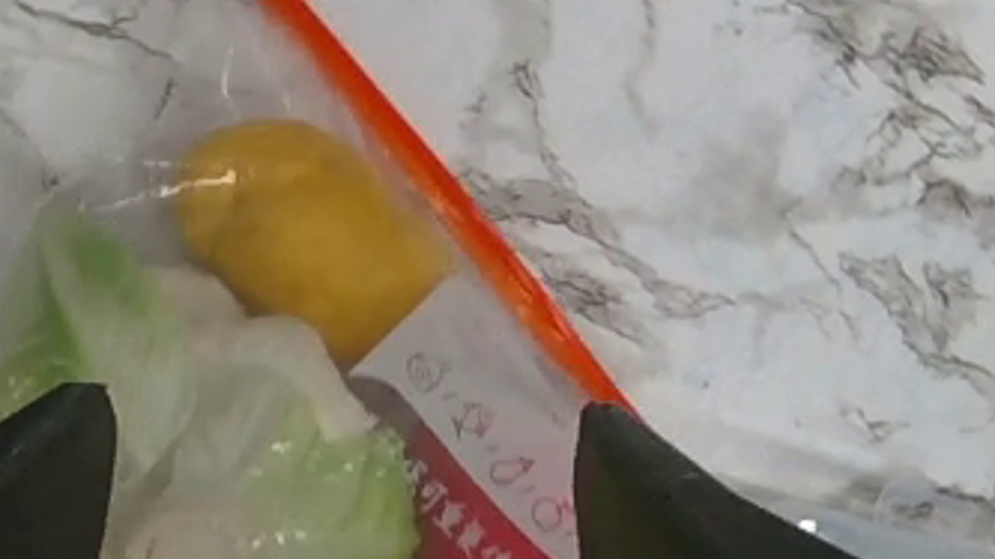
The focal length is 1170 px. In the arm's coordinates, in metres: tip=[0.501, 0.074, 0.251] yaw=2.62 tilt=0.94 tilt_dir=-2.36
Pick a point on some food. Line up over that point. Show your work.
Food: pixel (291, 234)
Going straight down, the gripper lands at: (162, 372)
Gap right in the image ≈ 0.039 m
Gap up in the image ≈ 0.035 m
Image right, in the arm's axes = (cos(yaw), sin(yaw)) = (cos(2.62), sin(2.62)) = (-0.867, 0.498)
Image up, in the arm's axes = (-sin(yaw), cos(yaw)) = (-0.498, -0.867)
Move = gap right × image right + gap up × image up = 0.039 × (-0.867, 0.498) + 0.035 × (-0.498, -0.867) = (-0.051, -0.011) m
Target = tip + move = (0.501, 0.074) + (-0.051, -0.011) = (0.450, 0.063) m
Length of the move = √((-0.051)² + (-0.011)²) = 0.052 m
Lined up before moving (within 0.02 m)? 0.052 ≥ 0.02, so no
